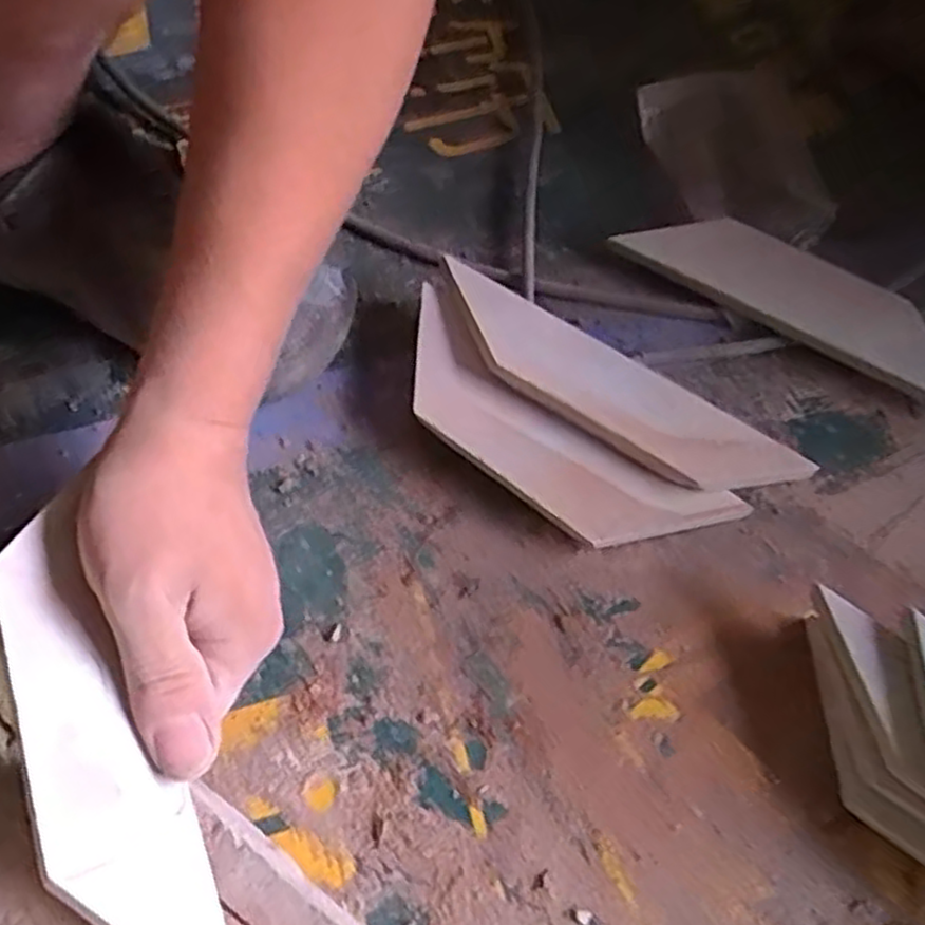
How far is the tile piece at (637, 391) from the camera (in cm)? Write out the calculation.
Edge pixels: (445, 263), (813, 474)
Real size ≈ 19.5 cm
Size in the image = √((813 - 445)² + (474 - 263)²) = 424 px
Focal length ≈ 790 px
Distance = focal length · real size / size in the image = 790 · 19.5 / 424 = 36.3 cm
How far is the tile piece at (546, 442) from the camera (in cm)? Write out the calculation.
Edge pixels: (422, 286), (748, 515)
Real size ≈ 18.0 cm
Size in the image = √((748 - 422)² + (515 - 286)²) = 398 px
Distance = focal length · real size / size in the image = 790 · 18.0 / 398 = 35.7 cm
